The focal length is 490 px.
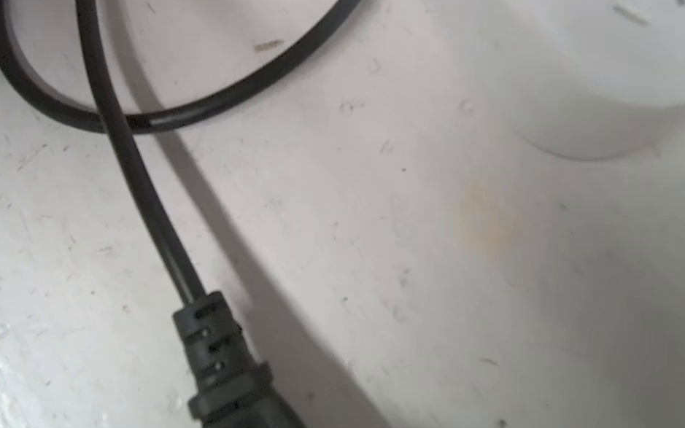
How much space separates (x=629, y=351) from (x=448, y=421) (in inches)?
1.82

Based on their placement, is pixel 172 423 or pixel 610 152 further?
pixel 610 152

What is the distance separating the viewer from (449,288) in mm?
125

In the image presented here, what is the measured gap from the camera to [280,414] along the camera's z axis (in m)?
0.089

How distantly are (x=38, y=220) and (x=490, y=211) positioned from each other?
115 mm

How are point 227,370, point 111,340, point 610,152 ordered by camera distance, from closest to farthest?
point 227,370 < point 111,340 < point 610,152

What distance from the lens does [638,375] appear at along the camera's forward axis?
12.6 cm

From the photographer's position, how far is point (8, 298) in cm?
10.9

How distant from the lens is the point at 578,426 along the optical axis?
12.1 cm

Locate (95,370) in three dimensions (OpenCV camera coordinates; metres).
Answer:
(-0.058, 0.034, 0.108)

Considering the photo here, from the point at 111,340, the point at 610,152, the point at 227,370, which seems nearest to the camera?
the point at 227,370

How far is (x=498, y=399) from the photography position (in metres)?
0.120

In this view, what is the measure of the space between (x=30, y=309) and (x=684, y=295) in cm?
15.8

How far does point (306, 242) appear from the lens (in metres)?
0.123

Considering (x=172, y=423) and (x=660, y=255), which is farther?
(x=660, y=255)

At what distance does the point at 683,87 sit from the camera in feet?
0.366

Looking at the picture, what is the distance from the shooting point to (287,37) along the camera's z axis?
13.7 centimetres

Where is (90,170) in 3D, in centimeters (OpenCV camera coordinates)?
(-6.6, -1.1, 12.0)

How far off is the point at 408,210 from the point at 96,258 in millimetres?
79

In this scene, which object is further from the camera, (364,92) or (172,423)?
(364,92)

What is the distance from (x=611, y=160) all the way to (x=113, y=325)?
13.2cm

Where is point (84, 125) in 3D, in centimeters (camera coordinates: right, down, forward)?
(-6.7, -2.1, 11.9)
